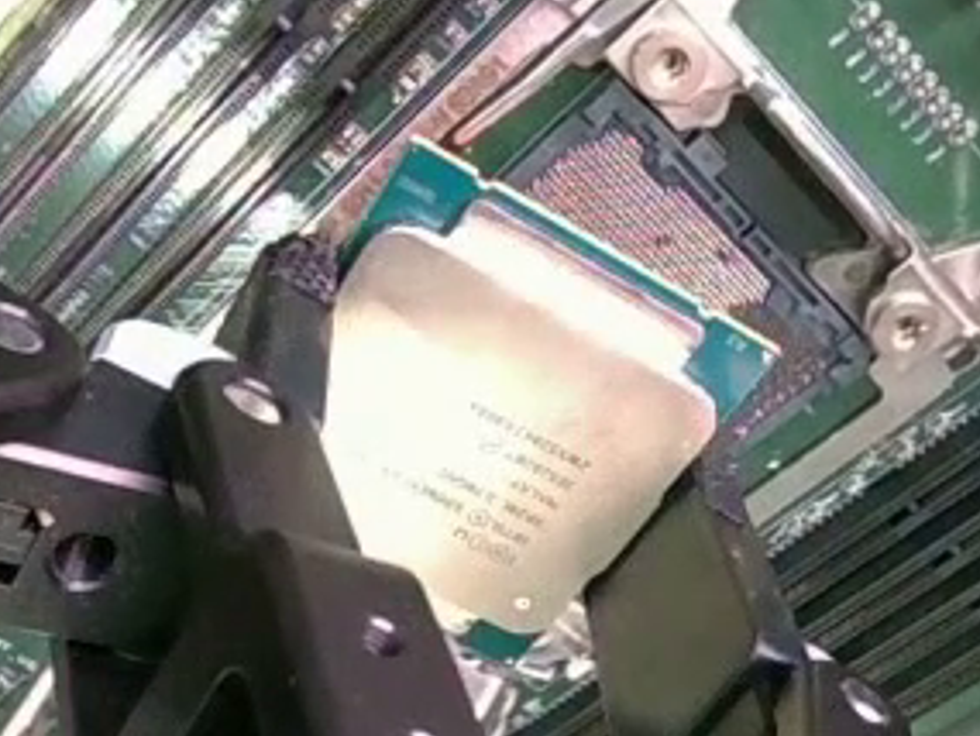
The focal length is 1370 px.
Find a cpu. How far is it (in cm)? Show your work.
Pixel: (510, 428)
Edge pixels: (331, 315), (655, 511)
Apparent size = √((655 − 331)² + (511 − 315)²) = 379 px
Actual size ≈ 4.3 cm
Depth = focal length × actual size / apparent size = 1370 × 4.3 / 379 = 15.5 cm
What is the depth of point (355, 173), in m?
0.167
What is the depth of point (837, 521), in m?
0.193
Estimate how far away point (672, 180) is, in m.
0.165
